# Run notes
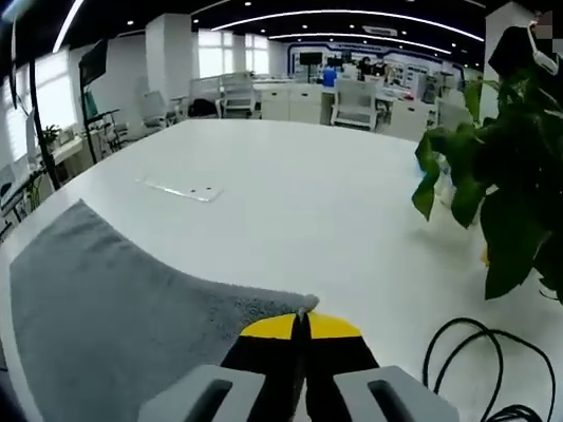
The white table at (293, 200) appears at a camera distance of 41.3 centimeters.
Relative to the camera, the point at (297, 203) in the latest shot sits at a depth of 40.6 centimeters.
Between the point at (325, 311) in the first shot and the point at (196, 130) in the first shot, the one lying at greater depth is the point at (196, 130) in the first shot.
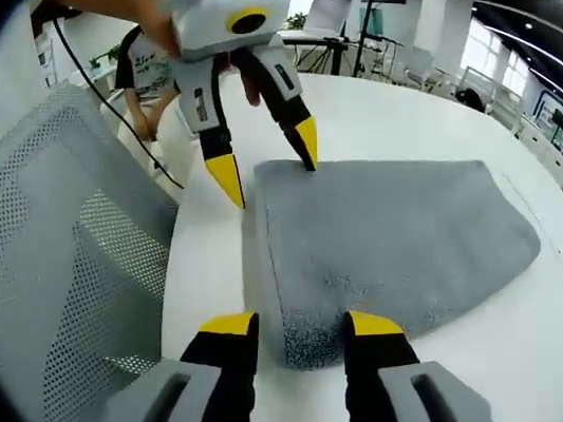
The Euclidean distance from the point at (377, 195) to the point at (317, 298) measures 12.0 centimeters.
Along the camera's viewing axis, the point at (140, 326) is 12.4 centimeters out.
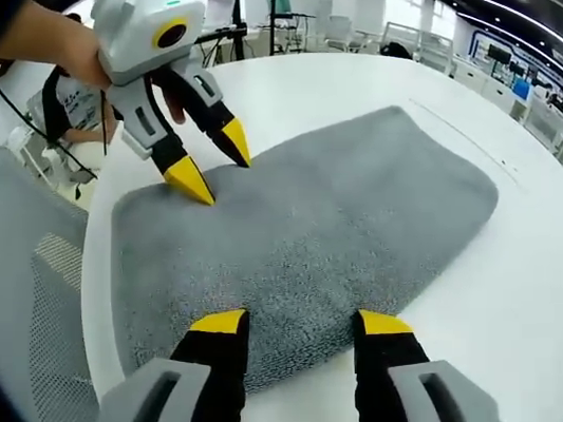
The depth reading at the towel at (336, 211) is 16.6 centimeters.
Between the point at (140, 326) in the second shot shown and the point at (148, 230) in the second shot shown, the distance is 8.3 centimeters.
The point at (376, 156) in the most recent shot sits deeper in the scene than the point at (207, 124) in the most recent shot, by 3.0 centimeters.
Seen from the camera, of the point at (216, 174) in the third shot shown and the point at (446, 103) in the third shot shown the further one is the point at (446, 103) in the third shot shown.
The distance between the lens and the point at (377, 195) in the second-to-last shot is 20.0 centimeters.
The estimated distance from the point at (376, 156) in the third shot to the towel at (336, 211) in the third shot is 9.5 centimeters.
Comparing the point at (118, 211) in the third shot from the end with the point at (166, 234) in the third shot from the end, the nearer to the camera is the point at (166, 234) in the third shot from the end.
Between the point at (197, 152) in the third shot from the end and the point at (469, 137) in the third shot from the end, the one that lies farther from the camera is the point at (197, 152) in the third shot from the end.
